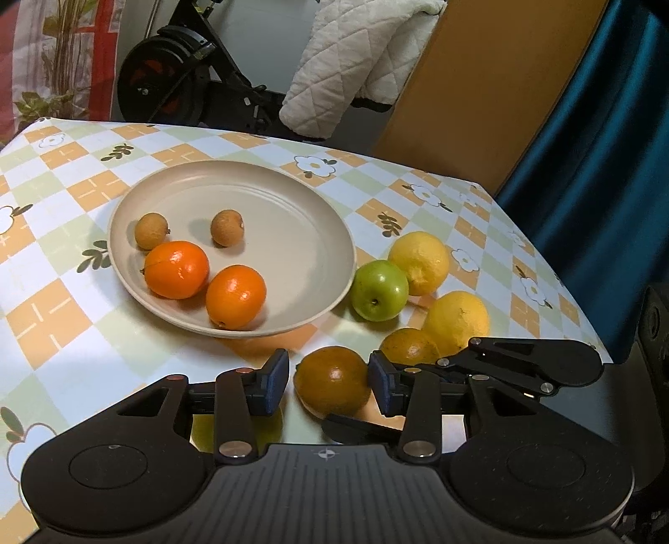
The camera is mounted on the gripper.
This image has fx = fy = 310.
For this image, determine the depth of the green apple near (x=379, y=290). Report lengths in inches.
Roughly 8.8 in from the viewpoint.
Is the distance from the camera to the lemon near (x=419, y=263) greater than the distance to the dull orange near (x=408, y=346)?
Yes
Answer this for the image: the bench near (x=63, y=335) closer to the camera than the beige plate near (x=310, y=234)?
Yes
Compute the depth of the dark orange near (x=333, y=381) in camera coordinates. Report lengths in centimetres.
It's 16.2 cm away.
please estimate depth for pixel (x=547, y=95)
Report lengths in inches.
Somewhere near 18.3 in.
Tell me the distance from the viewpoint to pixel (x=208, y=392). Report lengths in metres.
I'd estimate 0.096 m.
